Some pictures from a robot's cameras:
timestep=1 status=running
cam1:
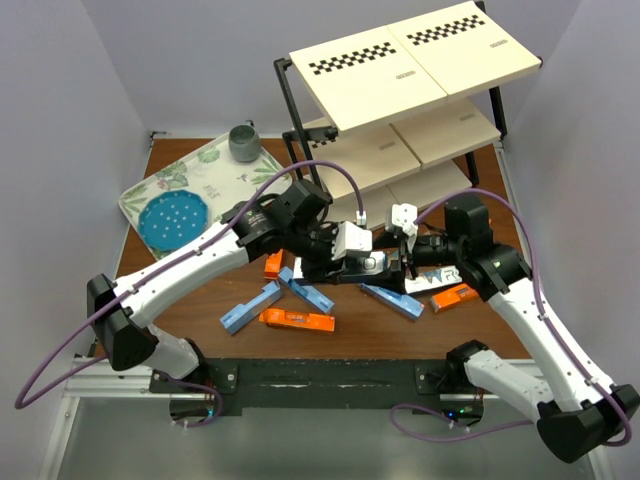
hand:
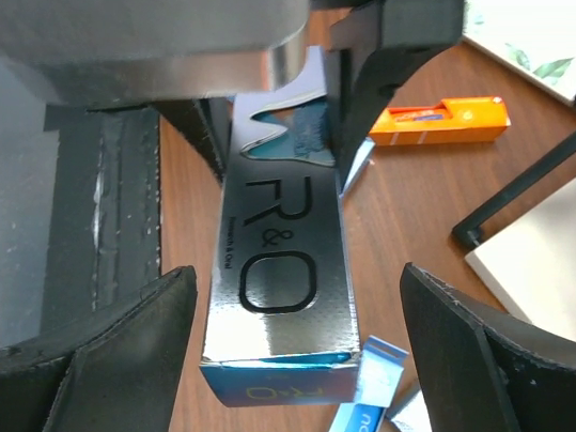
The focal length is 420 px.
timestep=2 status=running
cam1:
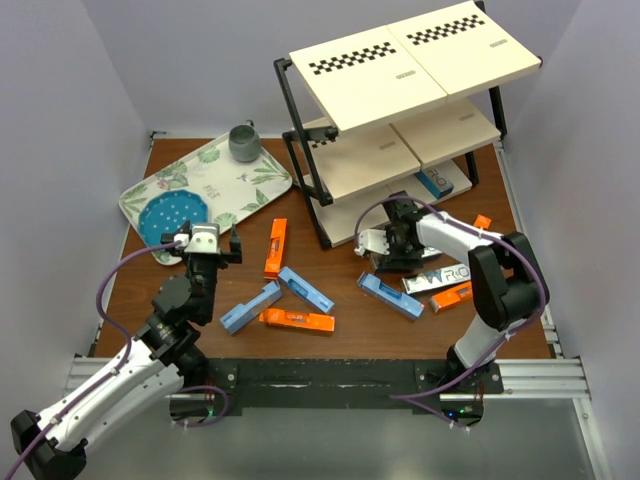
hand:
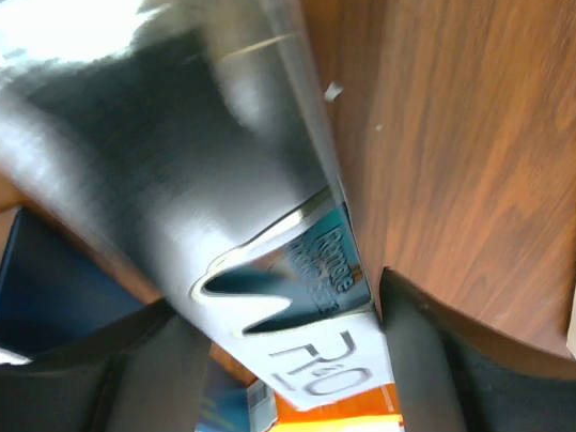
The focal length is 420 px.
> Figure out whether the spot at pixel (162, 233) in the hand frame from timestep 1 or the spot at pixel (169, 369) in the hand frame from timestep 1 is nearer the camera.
The spot at pixel (169, 369) in the hand frame from timestep 1
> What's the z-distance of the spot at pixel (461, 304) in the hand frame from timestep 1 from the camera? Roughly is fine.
102 mm
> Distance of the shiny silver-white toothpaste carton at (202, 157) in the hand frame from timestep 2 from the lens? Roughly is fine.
72 mm
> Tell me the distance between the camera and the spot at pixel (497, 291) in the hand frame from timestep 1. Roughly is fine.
379 mm
